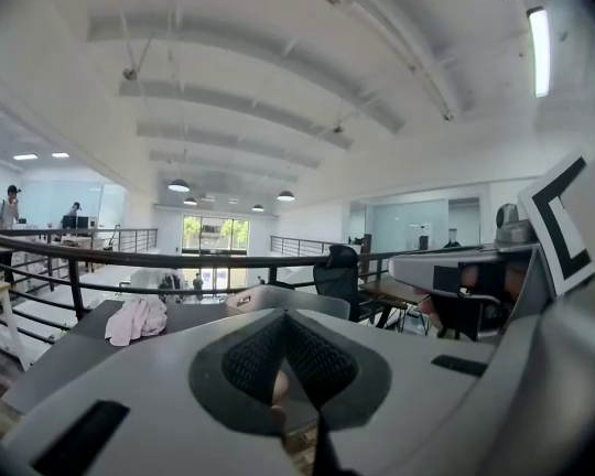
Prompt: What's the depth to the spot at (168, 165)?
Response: ~4.23 m

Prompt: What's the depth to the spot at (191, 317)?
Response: ~0.69 m

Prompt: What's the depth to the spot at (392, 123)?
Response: ~2.89 m

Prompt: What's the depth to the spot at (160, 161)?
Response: ~3.87 m

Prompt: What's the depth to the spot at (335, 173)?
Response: ~4.93 m

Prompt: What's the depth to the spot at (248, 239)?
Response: ~7.25 m

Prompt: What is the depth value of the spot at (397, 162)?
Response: ~3.38 m

